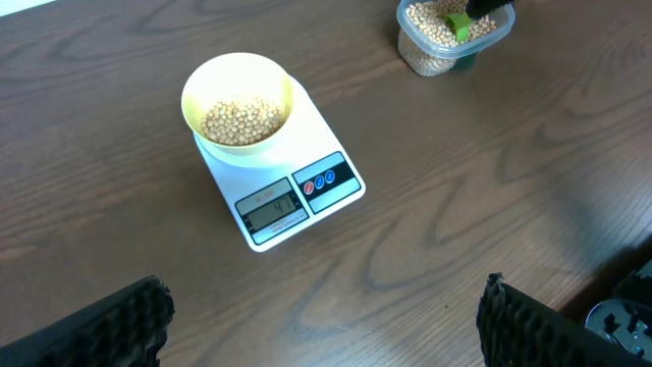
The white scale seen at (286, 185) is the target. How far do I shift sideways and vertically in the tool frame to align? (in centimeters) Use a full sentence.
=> To center the white scale seen at (286, 185) on the tool axis, the gripper moves 5 centimeters to the left and 10 centimeters down.
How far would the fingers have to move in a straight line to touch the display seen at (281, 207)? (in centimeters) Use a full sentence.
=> Distance from the claw tips to the display seen at (281, 207) is estimated at 28 centimeters.
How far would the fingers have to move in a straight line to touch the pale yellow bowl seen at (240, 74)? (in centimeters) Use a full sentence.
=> Distance from the claw tips to the pale yellow bowl seen at (240, 74) is estimated at 34 centimeters.
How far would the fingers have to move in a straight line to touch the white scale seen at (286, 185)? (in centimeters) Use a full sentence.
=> Distance from the claw tips to the white scale seen at (286, 185) is estimated at 29 centimeters.
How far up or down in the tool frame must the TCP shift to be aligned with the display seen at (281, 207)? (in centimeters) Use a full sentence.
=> The gripper's vertical error to the display seen at (281, 207), expressed in its own frame, is 12 centimeters down.
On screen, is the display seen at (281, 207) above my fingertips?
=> Yes.
